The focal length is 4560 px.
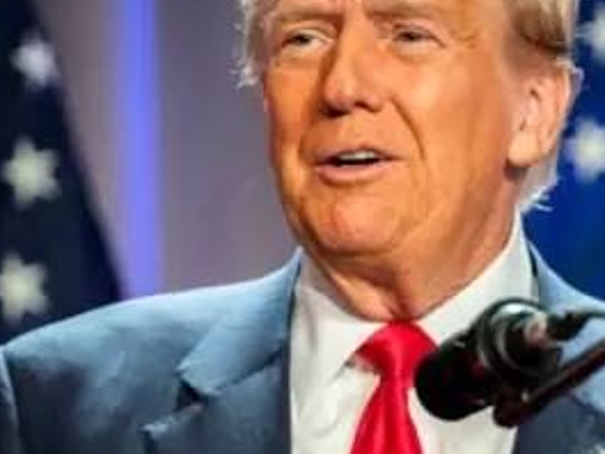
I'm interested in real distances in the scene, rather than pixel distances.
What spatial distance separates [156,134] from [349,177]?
167 cm

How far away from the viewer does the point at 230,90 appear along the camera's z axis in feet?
18.8

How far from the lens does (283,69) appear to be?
4200 millimetres

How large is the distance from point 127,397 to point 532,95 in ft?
1.77

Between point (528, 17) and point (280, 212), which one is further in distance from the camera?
point (280, 212)

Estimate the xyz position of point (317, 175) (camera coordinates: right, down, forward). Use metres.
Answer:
(0.01, -0.05, 4.08)

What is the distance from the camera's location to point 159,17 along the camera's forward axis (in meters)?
5.75

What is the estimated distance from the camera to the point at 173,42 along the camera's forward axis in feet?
18.8

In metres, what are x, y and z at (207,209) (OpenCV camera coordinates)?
(-0.12, -0.02, 5.70)

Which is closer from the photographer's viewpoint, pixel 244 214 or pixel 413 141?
pixel 413 141

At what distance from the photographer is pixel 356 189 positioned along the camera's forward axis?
4070 mm

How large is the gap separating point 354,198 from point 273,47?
26 cm

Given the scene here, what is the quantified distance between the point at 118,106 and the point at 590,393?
5.46 ft

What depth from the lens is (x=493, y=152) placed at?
4298 millimetres

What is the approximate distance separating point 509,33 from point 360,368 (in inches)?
14.9

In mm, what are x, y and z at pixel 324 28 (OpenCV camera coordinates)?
(20, -183, 4215)

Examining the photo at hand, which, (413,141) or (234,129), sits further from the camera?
(234,129)

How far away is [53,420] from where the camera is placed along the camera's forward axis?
13.8ft

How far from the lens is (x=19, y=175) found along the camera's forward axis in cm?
576

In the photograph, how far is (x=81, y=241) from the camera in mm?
5747

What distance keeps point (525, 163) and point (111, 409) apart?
1.70 ft
